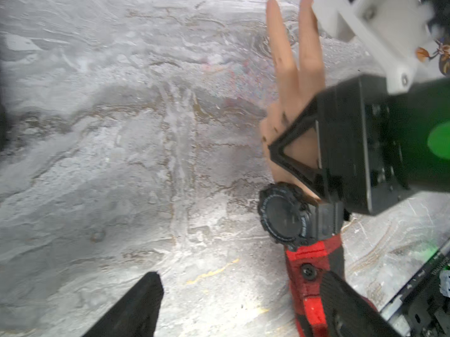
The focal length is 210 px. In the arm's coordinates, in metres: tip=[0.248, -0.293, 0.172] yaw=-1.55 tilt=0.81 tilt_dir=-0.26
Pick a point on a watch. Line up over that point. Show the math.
Watch: at (300, 220)
Spot straight below the gripper: (204, 255)
Error right in the picture ≈ 0.070 m
Error up in the picture ≈ 0.031 m
Picture right, in the arm's axes = (cos(yaw), sin(yaw)) = (cos(-1.55), sin(-1.55)) = (0.021, -1.000)
Picture up, in the arm's axes = (-sin(yaw), cos(yaw)) = (1.000, 0.021)
Move = error right * picture right + error up * picture up = 0.070 * (0.021, -1.000) + 0.031 * (1.000, 0.021) = (0.032, -0.069) m
Target = tip + move = (0.248, -0.293) + (0.032, -0.069) = (0.280, -0.362) m
Length of the move = sqrt(0.032^2 + (-0.069)^2) = 0.076 m
Lined up before the move (within 0.02 m)? 0.076 >= 0.02, so no
